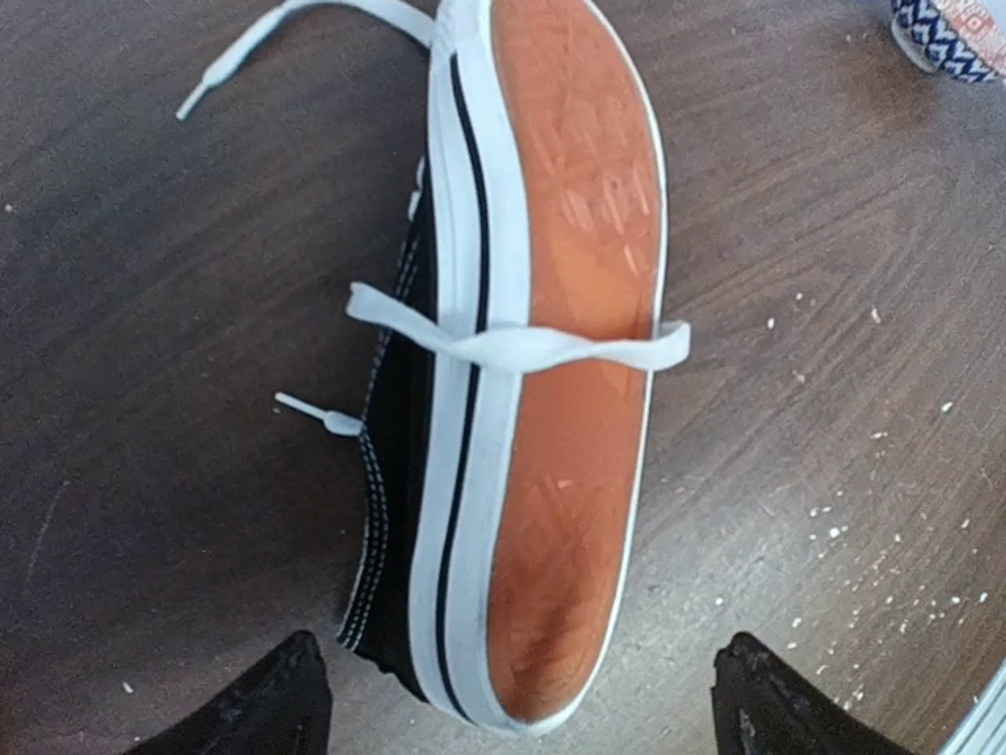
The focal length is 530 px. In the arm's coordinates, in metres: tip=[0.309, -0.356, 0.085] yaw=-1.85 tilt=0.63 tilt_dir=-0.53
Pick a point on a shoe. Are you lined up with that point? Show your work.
Shoe: pixel (525, 342)
Spot straight below the gripper: (506, 640)
Offset right in the image ≈ 0.002 m
Offset up in the image ≈ 0.067 m
Image right, in the arm's axes = (cos(yaw), sin(yaw)) = (cos(-1.85), sin(-1.85)) = (-0.276, -0.961)
Image up, in the arm's axes = (-sin(yaw), cos(yaw)) = (0.961, -0.276)
Move = offset right × image right + offset up × image up = 0.002 × (-0.276, -0.961) + 0.067 × (0.961, -0.276) = (0.064, -0.020) m
New position = tip + move = (0.309, -0.356) + (0.064, -0.020) = (0.373, -0.376) m
Length of the move = √(0.064² + (-0.020)²) = 0.067 m
Lined up (within 0.02 m)? 0.067 ≥ 0.02, so no
